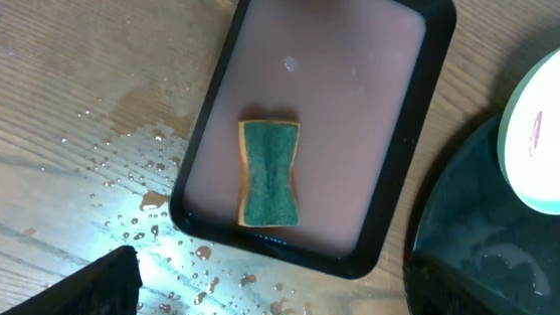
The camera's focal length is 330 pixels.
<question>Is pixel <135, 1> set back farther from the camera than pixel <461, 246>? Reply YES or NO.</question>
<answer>NO</answer>
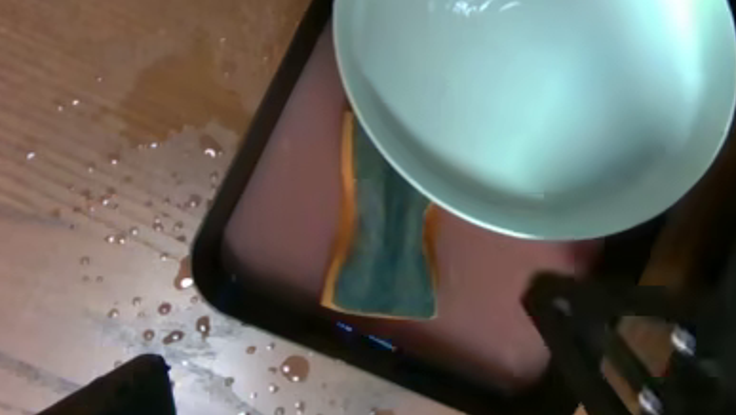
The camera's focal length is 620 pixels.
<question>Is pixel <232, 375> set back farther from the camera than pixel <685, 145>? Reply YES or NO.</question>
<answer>YES</answer>
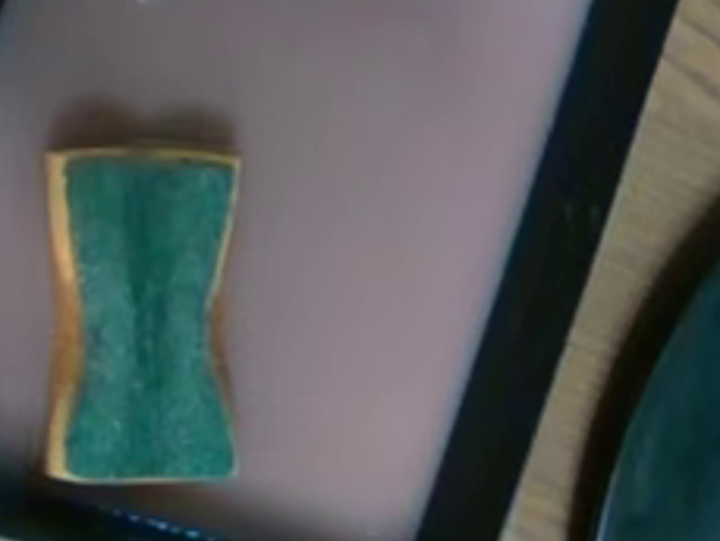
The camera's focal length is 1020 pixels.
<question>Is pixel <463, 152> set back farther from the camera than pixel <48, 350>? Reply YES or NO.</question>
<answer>YES</answer>
